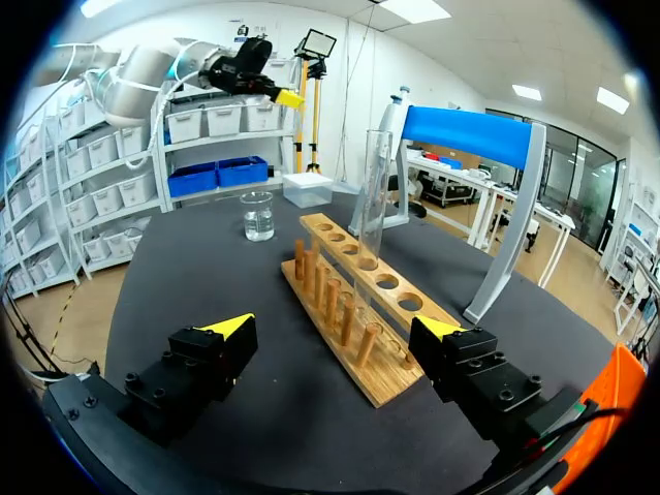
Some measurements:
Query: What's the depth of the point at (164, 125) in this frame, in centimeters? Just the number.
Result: 113.5
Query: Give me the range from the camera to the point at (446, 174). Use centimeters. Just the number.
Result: 162.5
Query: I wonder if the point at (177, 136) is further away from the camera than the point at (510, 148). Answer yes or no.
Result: Yes
